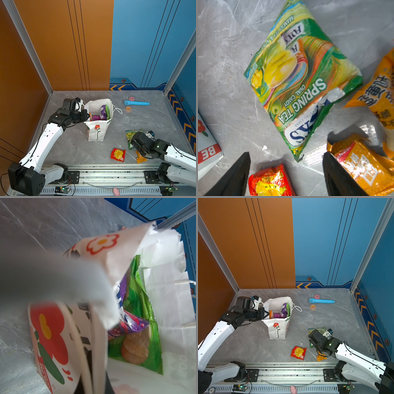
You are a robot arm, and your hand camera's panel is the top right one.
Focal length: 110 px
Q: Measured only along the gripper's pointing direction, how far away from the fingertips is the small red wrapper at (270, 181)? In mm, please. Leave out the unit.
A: 35
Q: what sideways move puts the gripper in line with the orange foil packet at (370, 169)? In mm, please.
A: 85 right
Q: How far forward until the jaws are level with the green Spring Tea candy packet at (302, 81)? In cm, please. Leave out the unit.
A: 5.0
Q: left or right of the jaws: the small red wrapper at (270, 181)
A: left
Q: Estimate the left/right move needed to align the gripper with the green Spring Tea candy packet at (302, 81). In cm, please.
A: 1.9 right
